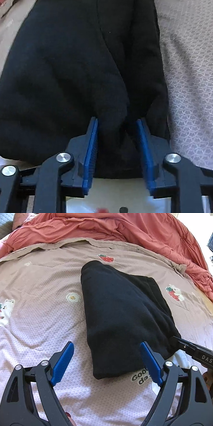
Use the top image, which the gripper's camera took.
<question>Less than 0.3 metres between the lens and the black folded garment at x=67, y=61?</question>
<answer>yes</answer>
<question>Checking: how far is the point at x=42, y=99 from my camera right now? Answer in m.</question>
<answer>approx. 0.150 metres</answer>
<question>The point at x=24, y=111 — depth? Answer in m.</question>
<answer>approx. 0.155 metres</answer>
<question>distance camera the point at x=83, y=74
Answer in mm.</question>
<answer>approx. 133 millimetres</answer>
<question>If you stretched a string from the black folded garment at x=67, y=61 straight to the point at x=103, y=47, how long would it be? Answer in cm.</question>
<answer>approx. 3.2 centimetres</answer>
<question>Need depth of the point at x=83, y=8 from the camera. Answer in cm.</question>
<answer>approx. 17.0 centimetres</answer>
